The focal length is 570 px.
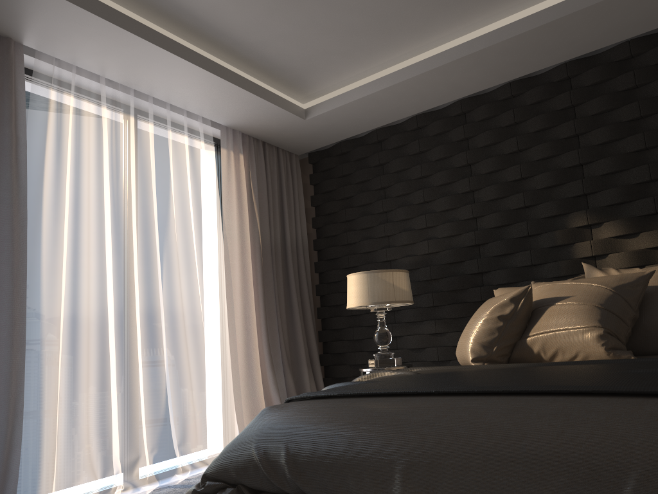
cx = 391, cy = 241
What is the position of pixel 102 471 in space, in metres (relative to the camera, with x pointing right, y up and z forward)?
(-1.61, -1.28, 3.15)

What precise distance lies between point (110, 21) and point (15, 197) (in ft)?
3.34

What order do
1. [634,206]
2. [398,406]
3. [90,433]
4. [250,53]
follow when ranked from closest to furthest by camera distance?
[398,406] → [90,433] → [634,206] → [250,53]

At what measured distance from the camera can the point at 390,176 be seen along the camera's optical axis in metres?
4.56

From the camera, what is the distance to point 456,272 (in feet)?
13.6

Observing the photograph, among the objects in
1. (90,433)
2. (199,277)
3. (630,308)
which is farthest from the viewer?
(199,277)

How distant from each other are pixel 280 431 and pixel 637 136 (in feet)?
8.83

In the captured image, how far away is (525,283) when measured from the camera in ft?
12.4

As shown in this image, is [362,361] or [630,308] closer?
[630,308]

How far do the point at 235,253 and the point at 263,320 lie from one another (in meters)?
0.55

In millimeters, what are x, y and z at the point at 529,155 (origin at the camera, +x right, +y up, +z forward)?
(945, 584, 3867)

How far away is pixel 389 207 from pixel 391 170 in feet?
0.99

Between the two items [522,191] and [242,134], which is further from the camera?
[242,134]

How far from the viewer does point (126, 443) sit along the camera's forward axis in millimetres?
3299

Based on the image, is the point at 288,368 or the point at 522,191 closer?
the point at 522,191

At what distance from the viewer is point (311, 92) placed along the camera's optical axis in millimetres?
4332

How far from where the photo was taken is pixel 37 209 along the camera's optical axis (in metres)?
3.02

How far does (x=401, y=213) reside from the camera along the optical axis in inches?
174

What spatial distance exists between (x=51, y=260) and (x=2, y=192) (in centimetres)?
42

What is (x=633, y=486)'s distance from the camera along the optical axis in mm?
1269

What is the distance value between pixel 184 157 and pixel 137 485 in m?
2.13

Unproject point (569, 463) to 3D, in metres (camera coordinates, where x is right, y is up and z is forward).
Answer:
(0.43, -0.54, 1.38)

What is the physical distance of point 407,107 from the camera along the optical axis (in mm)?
4298
